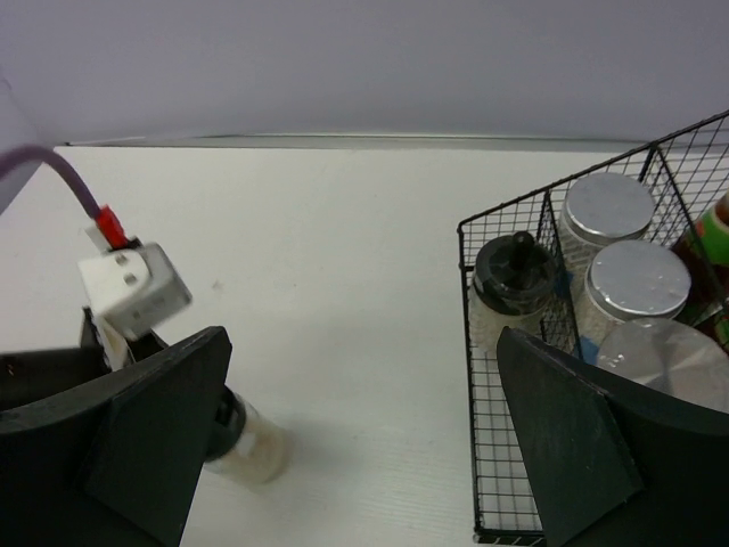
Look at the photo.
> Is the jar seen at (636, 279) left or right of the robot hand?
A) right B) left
A
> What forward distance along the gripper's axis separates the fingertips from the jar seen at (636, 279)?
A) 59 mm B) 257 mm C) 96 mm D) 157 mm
C
